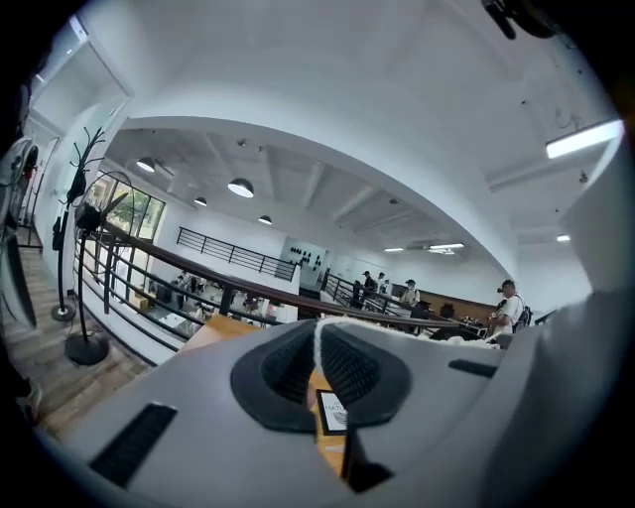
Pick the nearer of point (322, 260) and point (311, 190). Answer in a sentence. It's point (311, 190).
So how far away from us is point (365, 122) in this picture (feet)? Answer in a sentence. That's 3.7 feet.
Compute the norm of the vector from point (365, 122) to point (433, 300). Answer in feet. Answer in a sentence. My estimate is 19.7 feet.
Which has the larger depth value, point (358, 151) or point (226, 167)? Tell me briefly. Looks like point (226, 167).
